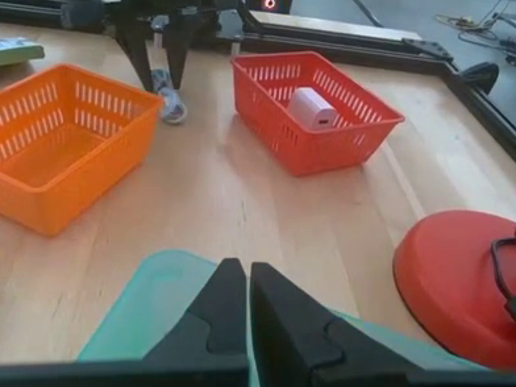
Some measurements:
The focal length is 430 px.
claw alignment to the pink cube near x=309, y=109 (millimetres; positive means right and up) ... 82, 10
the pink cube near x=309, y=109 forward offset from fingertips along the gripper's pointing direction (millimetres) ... 336
